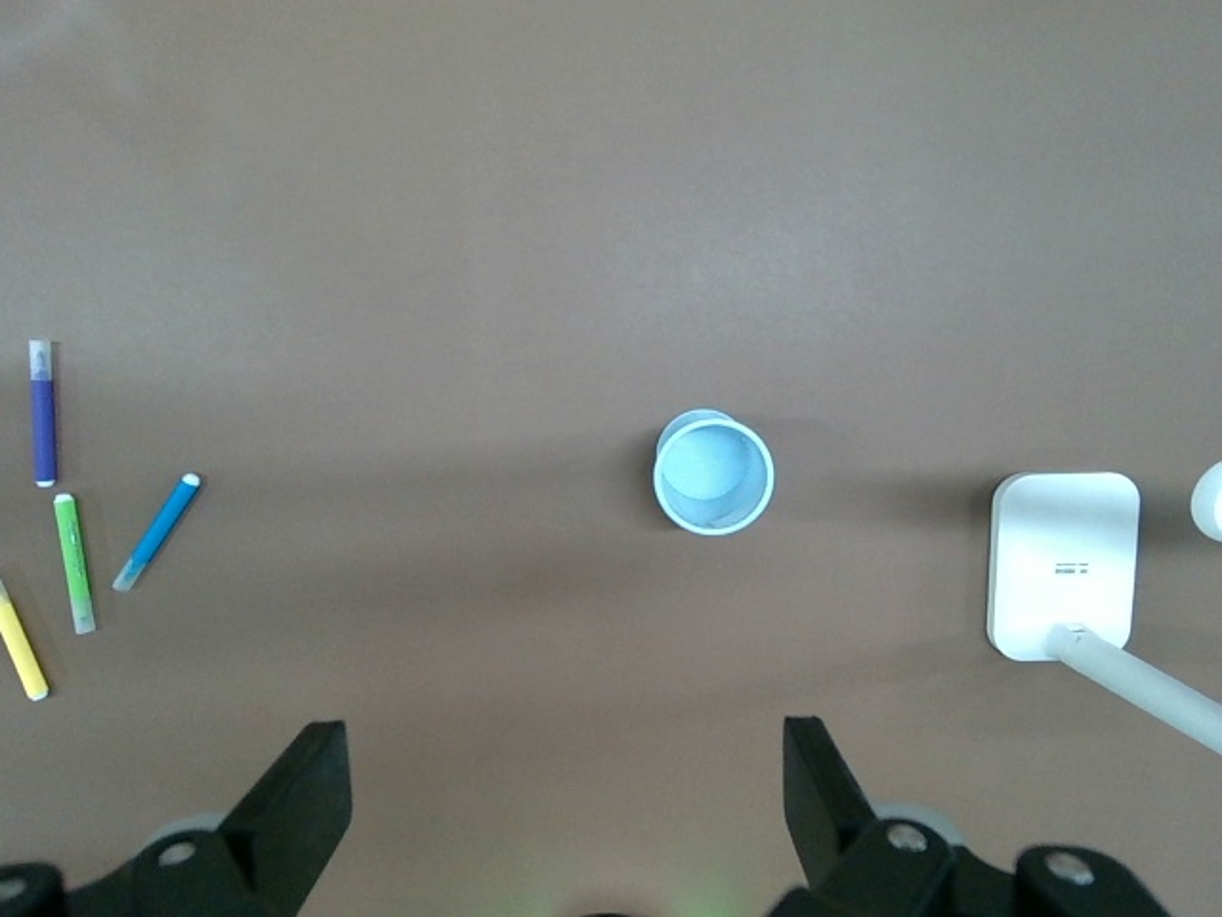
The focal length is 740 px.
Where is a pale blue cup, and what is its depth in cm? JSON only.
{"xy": [715, 472], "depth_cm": 64.2}
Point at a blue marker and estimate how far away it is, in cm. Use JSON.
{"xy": [167, 516], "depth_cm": 67.4}
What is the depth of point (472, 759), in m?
0.701
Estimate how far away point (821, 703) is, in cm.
67.6
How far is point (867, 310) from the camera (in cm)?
62.4
